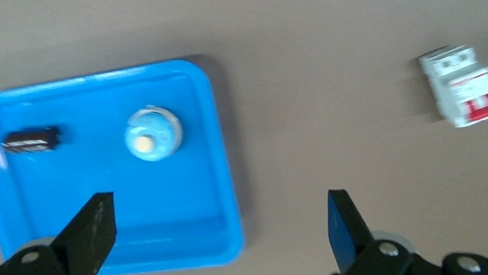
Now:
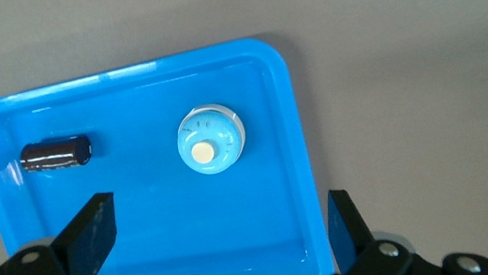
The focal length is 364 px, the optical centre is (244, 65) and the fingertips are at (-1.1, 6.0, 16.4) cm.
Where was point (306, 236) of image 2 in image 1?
[224, 213]
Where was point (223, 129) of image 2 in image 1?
[161, 128]
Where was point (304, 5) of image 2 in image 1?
[227, 35]
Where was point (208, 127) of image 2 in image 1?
[149, 125]
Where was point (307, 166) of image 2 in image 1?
[223, 158]
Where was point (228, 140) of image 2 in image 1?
[164, 136]
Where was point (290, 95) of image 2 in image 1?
[211, 103]
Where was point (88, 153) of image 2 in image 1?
[57, 140]
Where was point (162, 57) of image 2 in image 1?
[118, 69]
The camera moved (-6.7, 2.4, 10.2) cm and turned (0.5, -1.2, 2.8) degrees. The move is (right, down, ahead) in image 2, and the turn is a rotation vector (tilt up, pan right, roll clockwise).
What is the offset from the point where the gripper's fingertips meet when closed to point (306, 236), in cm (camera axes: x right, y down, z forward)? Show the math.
Same point in image 1: (224, 213)
Lens distortion: small
With the camera's turn undone = (224, 213) rotated by (-0.5, 1.2, -2.8) degrees = (239, 217)
Parallax in x = 239 - 306 = -67 px
Pixels from centre = 239 - 244 = -5 px
Depth = (focal length * move right - pixels from centre * move ahead) / parallax = (364 * (-6.7) - (-5) * 10.2) / (-67) = (-2438.8 - (-51)) / (-67) = -2387.8 / (-67) = 35.6 cm
Right of the camera ~ 6.1 cm
Down from the camera ~ 17.0 cm
Offset = (right, down, depth) - fingertips = (6.1, 17.0, 35.6) - (-1.1, 6.0, 16.4) = (7.2, 11.0, 19.2) cm
Would the fingertips close on that exact spot? no
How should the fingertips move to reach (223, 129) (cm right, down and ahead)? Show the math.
Same point in image 1: (161, 128)
Lens distortion: small
With the camera's turn undone = (161, 128) rotated by (-0.5, 1.2, -2.8) degrees = (172, 135)
Parallax in x = 172 - 223 = -51 px
Pixels from centre = 172 - 244 = -72 px
Depth = (focal length * move right - pixels from centre * move ahead) / parallax = (364 * (-6.7) - (-72) * 10.2) / (-51) = (-2438.8 - (-734.4)) / (-51) = -1704.4 / (-51) = 33.4 cm
Right of the camera = (x - centre x) * depth / focal length = (223 - 244) * 33.4 / 364 = -1.9 cm
Down from the camera = (y - centre y) * depth / focal length = (129 - 65) * 33.4 / 364 = 5.9 cm
Offset = (right, down, depth) - fingertips = (-1.9, 5.9, 33.4) - (-1.1, 6.0, 16.4) = (-0.8, -0.1, 17.0) cm
Would the fingertips close on that exact spot? no
